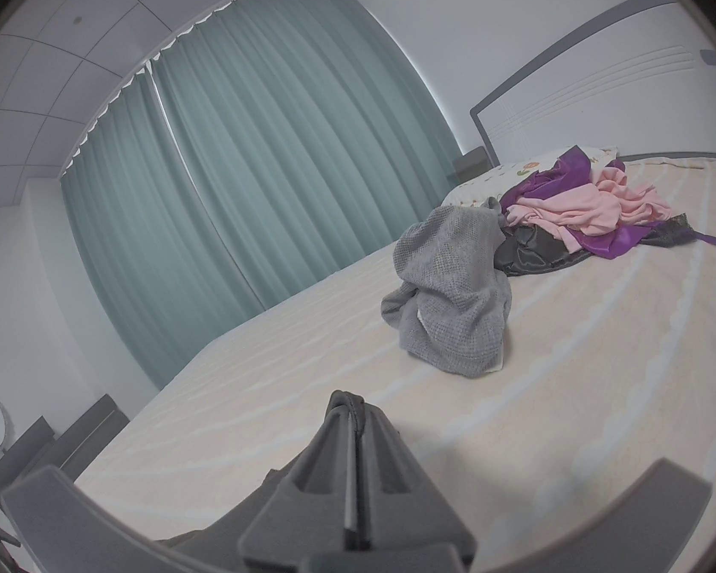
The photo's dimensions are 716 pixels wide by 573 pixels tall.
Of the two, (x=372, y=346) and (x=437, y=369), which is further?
(x=372, y=346)

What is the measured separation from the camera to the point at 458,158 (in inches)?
51.75

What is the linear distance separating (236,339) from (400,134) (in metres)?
1.519

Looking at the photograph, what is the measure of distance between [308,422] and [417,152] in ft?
5.207

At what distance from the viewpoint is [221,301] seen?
1446 millimetres

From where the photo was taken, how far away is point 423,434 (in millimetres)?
145

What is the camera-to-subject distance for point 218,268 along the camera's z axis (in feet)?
4.550

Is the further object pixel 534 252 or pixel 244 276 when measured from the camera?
pixel 244 276

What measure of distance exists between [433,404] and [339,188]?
1.365m

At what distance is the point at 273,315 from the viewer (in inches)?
35.11

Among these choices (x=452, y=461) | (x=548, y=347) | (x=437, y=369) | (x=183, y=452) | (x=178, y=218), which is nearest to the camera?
(x=452, y=461)

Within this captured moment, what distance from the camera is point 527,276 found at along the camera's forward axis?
25.8cm

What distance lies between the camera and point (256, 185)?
1.276 metres

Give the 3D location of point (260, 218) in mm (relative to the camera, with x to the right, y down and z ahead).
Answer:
(-628, -445, 1331)

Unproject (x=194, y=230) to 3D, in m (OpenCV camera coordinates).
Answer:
(-1.150, -0.402, 1.307)

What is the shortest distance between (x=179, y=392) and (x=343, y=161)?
4.687 ft

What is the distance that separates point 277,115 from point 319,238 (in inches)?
34.51

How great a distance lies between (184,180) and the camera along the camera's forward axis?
3.980 ft

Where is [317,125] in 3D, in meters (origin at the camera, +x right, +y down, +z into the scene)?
(-0.246, -1.017, 1.207)

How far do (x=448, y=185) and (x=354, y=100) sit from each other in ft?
2.786

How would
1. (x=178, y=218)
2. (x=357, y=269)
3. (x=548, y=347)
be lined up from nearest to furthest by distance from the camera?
(x=548, y=347)
(x=357, y=269)
(x=178, y=218)

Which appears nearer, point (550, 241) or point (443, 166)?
point (550, 241)

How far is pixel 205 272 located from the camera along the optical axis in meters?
1.385
